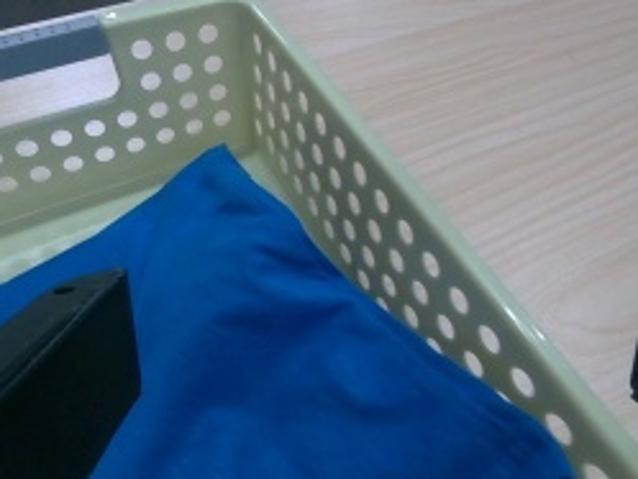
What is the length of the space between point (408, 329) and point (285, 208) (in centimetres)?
6.0

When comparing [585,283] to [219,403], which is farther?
[585,283]

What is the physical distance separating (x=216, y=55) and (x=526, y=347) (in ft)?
0.63

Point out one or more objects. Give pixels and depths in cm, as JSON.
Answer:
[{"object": "folded blue cloth", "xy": [298, 390], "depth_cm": 18.9}, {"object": "pale yellow perforated basket", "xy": [413, 259], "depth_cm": 18.4}, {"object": "grey handle", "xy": [3, 55], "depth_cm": 22.1}]

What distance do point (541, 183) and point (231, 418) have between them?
0.20 metres

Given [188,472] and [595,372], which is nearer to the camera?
[188,472]

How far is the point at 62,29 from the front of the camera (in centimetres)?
22.8

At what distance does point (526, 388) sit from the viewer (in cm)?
15.0

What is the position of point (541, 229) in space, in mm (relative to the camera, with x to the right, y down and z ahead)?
(112, -5, 275)

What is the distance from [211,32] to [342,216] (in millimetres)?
105

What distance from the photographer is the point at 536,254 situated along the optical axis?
0.27 metres

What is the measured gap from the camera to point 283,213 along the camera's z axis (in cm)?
19.8

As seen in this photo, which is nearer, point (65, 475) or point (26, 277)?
point (65, 475)

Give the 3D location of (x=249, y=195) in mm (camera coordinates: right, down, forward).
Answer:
(-26, -16, 210)

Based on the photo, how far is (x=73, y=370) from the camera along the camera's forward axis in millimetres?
75

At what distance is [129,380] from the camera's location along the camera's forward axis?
90mm

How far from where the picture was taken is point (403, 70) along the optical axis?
354mm

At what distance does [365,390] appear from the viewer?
180 millimetres
